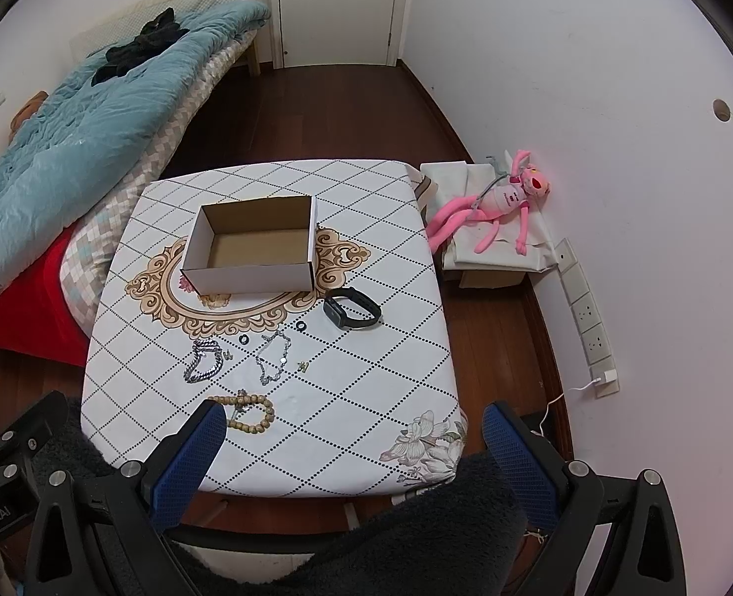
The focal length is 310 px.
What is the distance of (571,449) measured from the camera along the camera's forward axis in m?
0.670

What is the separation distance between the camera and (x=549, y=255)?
773mm

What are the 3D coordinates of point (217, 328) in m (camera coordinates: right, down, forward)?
(-0.203, 0.040, 0.384)

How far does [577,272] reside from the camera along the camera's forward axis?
0.682 metres

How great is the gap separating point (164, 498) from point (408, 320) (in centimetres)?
37.8

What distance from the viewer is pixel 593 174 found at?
0.563 metres

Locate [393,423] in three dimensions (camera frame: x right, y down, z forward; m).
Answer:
(0.034, 0.151, 0.350)

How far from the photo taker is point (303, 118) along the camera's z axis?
1398mm

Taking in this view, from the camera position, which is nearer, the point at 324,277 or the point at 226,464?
the point at 226,464

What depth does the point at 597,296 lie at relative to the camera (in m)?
0.615

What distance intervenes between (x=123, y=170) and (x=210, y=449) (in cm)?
72.2

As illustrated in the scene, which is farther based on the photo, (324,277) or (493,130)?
(493,130)

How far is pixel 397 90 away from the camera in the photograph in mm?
1659

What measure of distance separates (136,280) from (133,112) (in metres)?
0.452

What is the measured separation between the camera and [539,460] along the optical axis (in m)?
0.069

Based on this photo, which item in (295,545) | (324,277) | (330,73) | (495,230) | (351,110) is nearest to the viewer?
(295,545)

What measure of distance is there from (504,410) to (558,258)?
84.1 cm

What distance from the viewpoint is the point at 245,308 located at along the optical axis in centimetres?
40.2

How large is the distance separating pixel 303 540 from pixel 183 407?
0.236m

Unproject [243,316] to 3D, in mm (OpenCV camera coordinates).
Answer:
(-169, 24, 397)

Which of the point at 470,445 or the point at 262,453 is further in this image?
the point at 470,445

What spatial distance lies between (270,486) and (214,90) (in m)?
2.307

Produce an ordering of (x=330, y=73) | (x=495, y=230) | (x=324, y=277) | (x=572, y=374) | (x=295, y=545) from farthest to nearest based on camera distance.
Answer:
(x=330, y=73) > (x=495, y=230) > (x=572, y=374) > (x=324, y=277) > (x=295, y=545)
